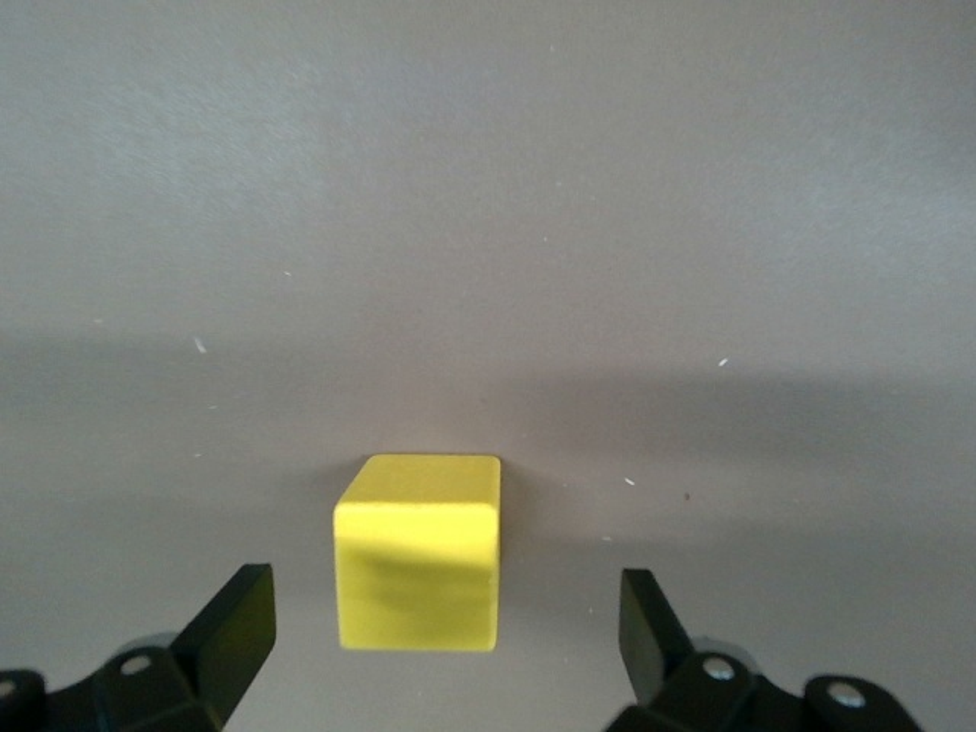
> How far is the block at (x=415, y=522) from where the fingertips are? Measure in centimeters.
Around 2.5 cm.
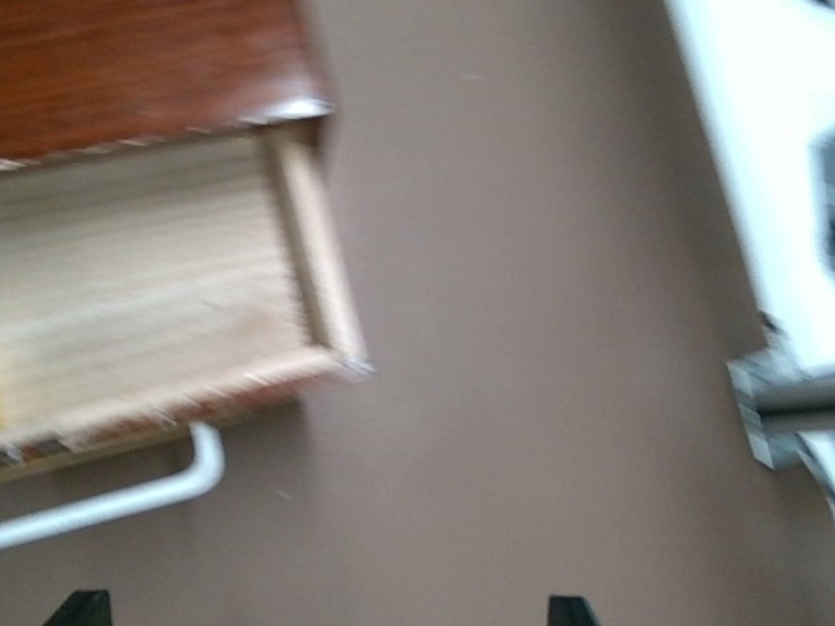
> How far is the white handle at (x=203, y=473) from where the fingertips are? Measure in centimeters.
Around 22.3 cm.
